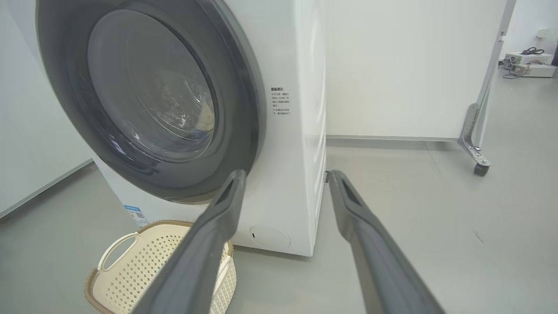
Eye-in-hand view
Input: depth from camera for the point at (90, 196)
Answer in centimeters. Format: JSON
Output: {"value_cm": 94.4}
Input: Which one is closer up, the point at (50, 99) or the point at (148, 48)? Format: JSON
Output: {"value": "point at (148, 48)"}
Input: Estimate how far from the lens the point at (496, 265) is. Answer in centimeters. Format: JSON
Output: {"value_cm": 49.5}
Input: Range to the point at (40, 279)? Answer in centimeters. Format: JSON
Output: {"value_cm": 59.1}
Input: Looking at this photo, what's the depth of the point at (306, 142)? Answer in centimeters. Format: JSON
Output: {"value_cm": 38.7}
